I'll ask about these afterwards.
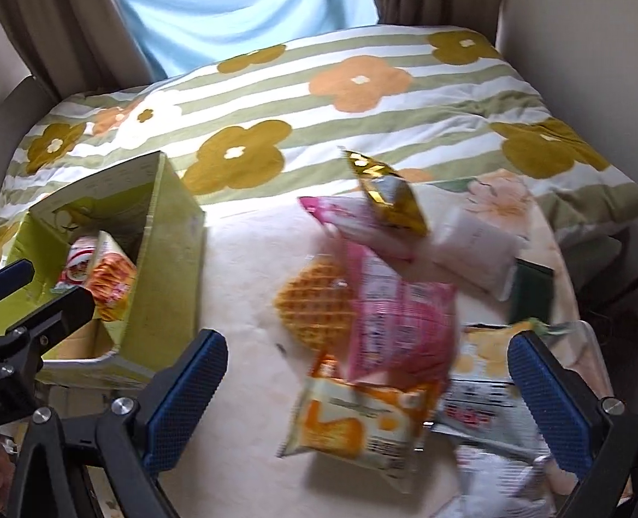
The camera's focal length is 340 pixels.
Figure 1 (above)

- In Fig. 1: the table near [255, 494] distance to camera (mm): 265
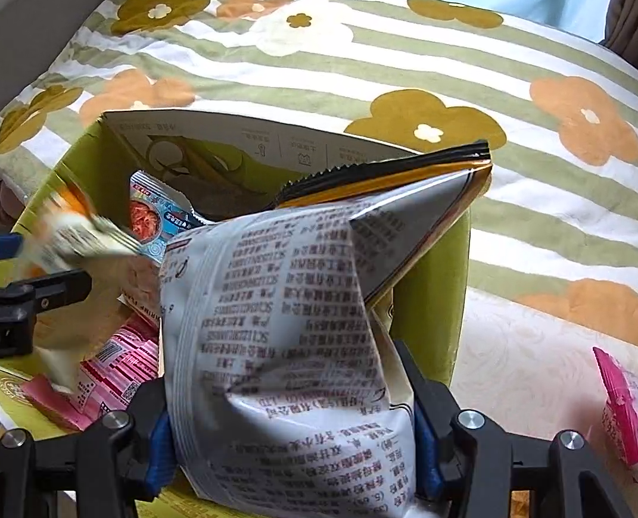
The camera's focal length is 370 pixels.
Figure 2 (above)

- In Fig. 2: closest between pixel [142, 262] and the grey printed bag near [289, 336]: grey printed bag near [289, 336]
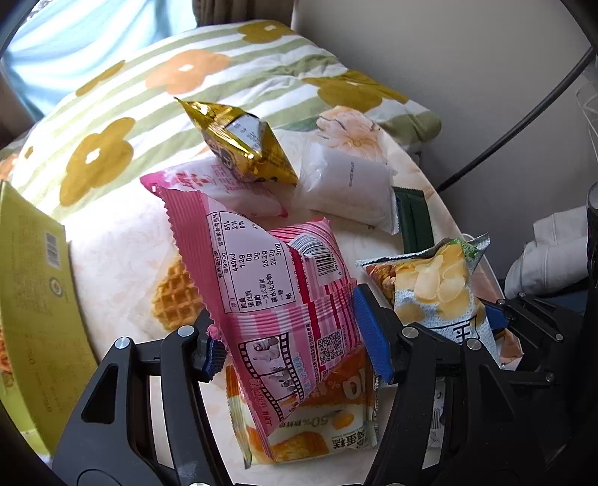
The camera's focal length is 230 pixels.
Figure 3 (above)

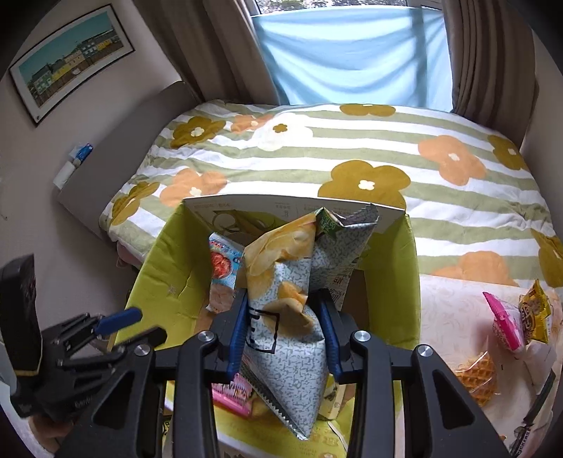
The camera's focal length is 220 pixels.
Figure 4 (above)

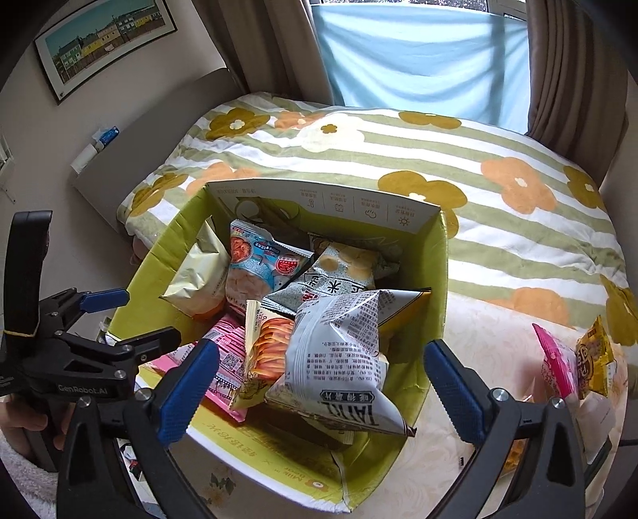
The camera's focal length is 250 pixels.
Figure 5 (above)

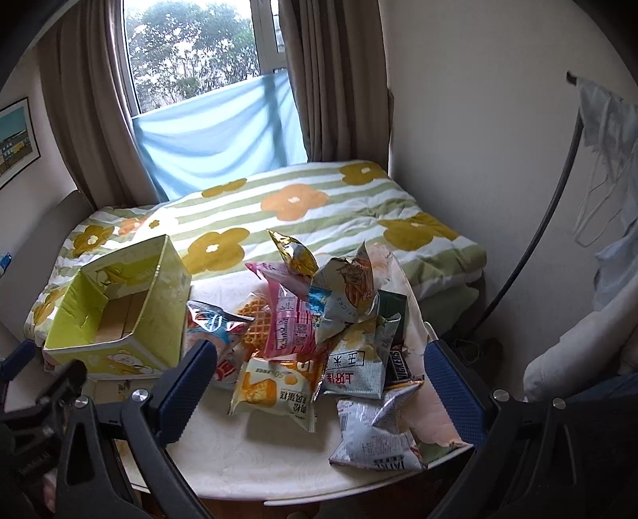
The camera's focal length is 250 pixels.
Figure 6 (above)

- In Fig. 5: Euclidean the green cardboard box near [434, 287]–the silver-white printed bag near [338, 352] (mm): 90
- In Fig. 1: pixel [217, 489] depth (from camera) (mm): 273
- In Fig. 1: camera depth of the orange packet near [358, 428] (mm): 236
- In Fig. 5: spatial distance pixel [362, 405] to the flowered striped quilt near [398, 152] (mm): 814
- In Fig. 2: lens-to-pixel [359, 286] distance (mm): 78
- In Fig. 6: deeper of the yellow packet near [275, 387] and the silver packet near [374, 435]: yellow packet
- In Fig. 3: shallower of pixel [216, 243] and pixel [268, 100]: pixel [216, 243]
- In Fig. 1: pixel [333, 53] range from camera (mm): 940
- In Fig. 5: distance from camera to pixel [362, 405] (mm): 118
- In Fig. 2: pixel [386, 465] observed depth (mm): 72
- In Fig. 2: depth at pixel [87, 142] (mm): 264
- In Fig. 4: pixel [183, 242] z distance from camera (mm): 307
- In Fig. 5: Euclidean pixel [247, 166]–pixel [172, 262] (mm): 672
